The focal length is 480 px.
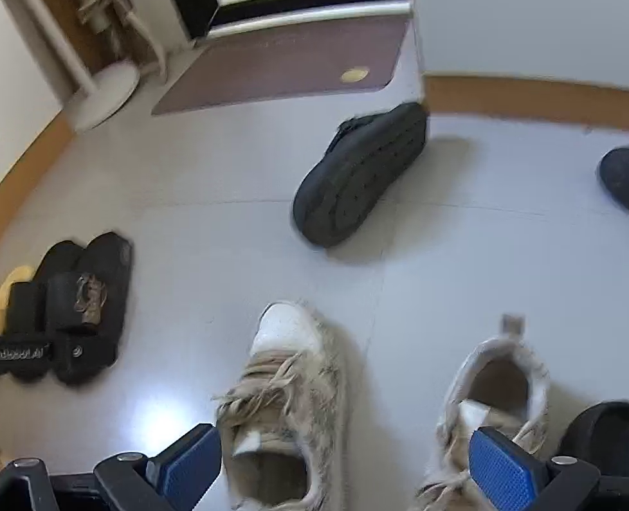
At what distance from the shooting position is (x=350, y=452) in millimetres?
470

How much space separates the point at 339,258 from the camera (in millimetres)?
647

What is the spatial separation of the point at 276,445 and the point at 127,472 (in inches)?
13.37

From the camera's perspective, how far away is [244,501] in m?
0.36

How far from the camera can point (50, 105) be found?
107.2 cm

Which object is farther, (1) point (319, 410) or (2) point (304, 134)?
(2) point (304, 134)

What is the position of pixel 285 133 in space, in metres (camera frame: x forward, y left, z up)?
(0.883, 0.056, 0.230)

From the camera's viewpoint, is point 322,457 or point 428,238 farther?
point 428,238

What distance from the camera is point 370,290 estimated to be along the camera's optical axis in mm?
600

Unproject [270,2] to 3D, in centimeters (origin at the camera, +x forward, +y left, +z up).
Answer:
(121.7, 13.3, 71.7)

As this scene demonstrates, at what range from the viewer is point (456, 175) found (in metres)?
0.70

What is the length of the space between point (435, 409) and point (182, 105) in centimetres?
92.5

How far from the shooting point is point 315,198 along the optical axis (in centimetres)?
59.6

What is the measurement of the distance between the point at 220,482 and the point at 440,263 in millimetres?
379

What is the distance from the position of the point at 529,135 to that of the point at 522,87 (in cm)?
8.4

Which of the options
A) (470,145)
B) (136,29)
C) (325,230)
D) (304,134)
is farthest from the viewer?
(136,29)

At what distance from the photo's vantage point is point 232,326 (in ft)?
2.02

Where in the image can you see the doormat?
[291,59]
